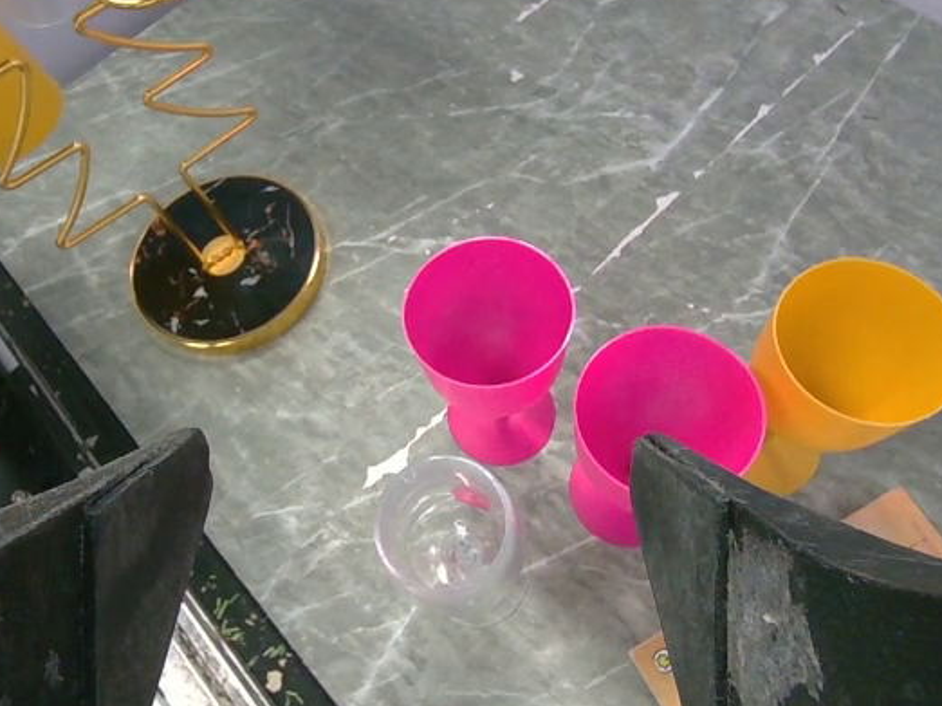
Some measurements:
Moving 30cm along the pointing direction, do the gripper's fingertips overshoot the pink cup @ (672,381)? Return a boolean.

true

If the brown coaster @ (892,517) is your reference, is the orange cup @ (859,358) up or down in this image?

up

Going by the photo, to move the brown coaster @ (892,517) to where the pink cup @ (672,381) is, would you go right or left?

left

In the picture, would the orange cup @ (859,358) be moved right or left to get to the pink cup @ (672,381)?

left

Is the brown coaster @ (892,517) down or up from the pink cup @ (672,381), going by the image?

down

